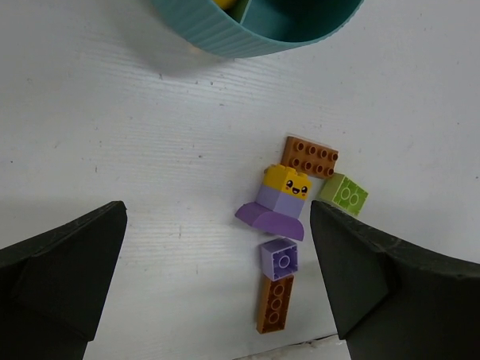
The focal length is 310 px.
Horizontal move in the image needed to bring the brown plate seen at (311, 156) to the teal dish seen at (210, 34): left.
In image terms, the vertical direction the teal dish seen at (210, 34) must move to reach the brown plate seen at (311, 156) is down.
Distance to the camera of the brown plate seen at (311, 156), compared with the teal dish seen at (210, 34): farther.
